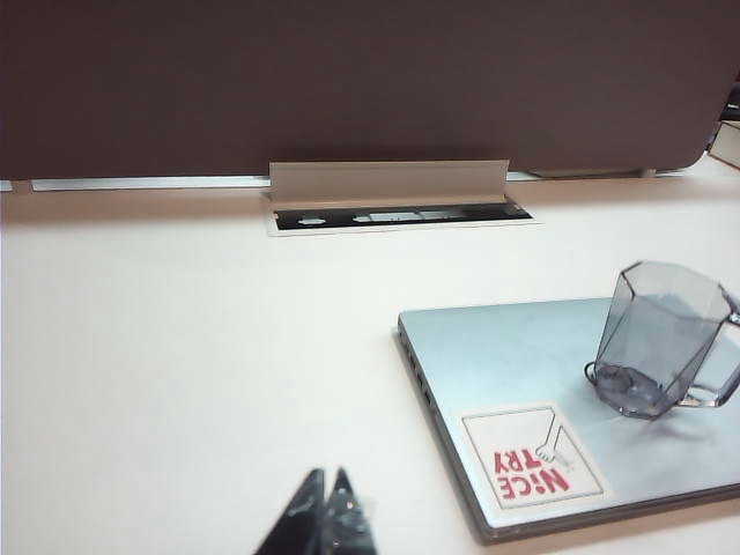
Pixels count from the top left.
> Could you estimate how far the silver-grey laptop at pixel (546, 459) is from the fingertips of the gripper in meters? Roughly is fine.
0.32 meters
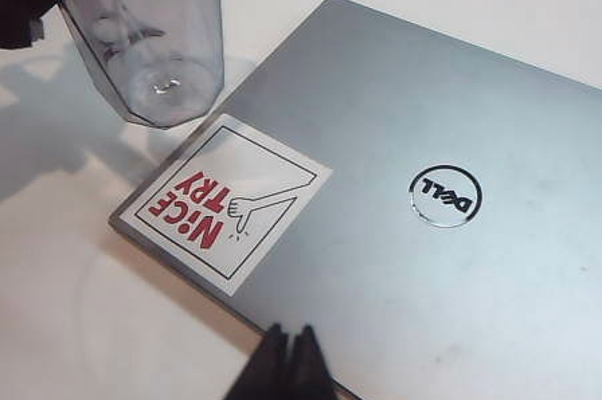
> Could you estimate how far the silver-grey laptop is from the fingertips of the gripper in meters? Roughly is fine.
0.24 meters
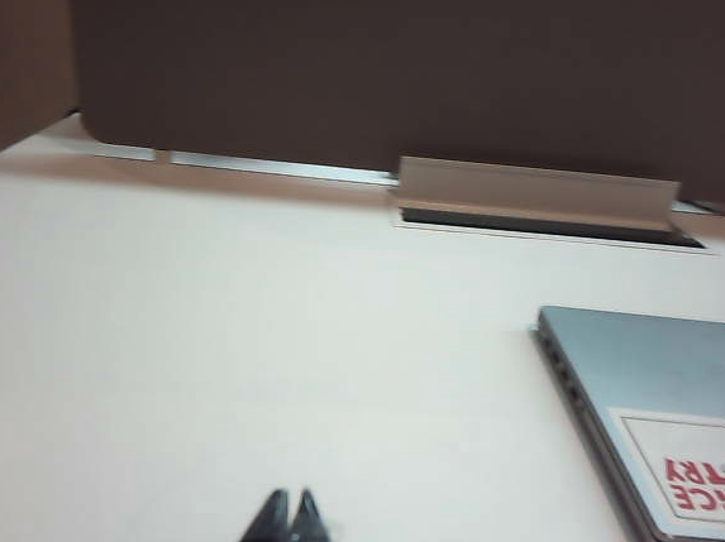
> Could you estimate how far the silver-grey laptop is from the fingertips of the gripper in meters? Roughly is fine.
0.37 meters
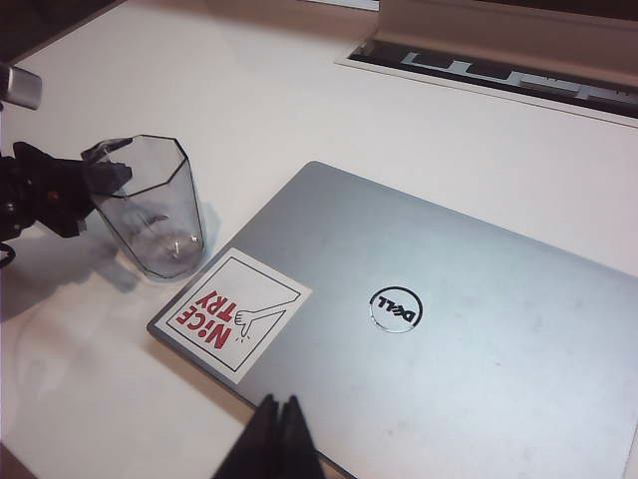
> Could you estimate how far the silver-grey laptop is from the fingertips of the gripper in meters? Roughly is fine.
0.25 meters
